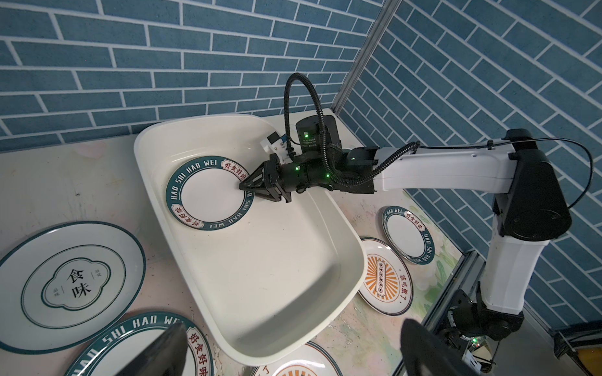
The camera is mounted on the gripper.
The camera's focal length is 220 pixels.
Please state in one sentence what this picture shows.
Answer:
A robot arm reaches into a white bin and touches a plate with a green rim, while other decorated plates lie on the surface around the bin.
Kindly provide the distance between the surface at column 401, row 276 and the bin seen at column 275, row 277. I need it in centimetres.
Answer:
Approximately 33.9 cm.
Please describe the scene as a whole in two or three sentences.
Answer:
A white rectangular bin sits on a mottled, light-coloured surface, with a single plate inside it and several patterned plates around it. A black and white robot arm extends from the right, its gripper at the plate in the bin. Blue brick-patterned walls form the background.
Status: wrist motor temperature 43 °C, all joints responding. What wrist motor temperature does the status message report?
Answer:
43 °C
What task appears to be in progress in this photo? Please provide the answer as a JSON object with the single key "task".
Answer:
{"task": "handling a plate in a white bin with a robot arm"}
